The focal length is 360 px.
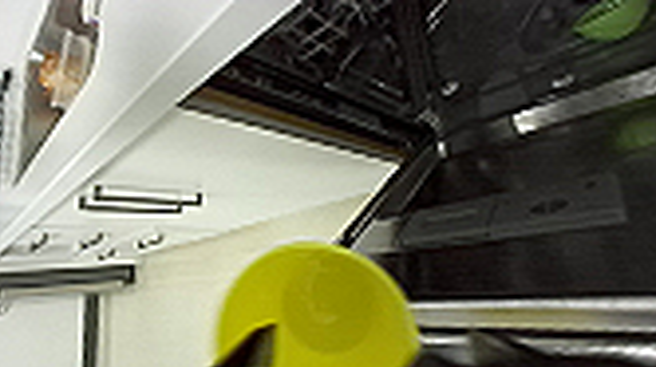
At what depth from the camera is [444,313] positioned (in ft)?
0.849

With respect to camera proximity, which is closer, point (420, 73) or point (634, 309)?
point (634, 309)

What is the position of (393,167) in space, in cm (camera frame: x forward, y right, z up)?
(94.0, 17.1, 4.1)

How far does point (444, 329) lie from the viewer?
0.259m

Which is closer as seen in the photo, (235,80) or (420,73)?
(235,80)

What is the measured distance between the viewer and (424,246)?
35.4cm

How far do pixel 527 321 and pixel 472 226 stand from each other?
0.423ft

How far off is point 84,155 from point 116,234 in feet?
3.433

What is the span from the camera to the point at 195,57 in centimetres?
30.9

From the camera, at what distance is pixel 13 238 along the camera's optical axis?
1163 mm

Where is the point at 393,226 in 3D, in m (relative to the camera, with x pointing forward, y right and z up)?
(0.441, 0.080, -0.054)

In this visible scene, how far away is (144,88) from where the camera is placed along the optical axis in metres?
0.352

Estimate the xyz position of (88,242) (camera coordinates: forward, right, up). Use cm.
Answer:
(150.9, -101.4, -25.2)

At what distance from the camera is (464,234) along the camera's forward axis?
1.107 ft

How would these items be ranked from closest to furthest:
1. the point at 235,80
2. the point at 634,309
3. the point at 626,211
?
the point at 634,309 < the point at 626,211 < the point at 235,80

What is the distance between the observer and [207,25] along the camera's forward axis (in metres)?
0.274

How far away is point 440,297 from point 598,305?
10.0 cm

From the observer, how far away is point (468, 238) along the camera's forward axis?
1.069 feet

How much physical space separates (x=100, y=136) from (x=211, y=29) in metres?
0.283

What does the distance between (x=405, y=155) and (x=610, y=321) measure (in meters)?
0.651

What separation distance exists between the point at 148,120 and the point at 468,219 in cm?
37.6

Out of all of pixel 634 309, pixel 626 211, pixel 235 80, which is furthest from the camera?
pixel 235 80
